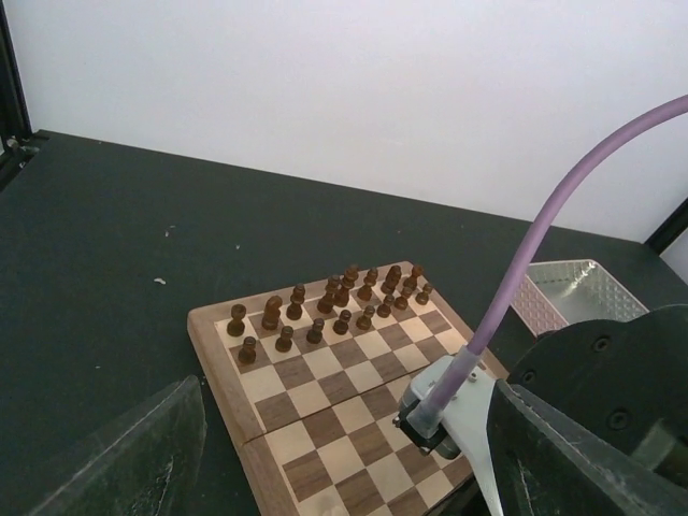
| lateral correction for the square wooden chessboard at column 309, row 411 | Left. |
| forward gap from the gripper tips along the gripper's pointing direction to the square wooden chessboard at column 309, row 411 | 8 in. |
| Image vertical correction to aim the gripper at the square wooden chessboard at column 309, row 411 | Down. |
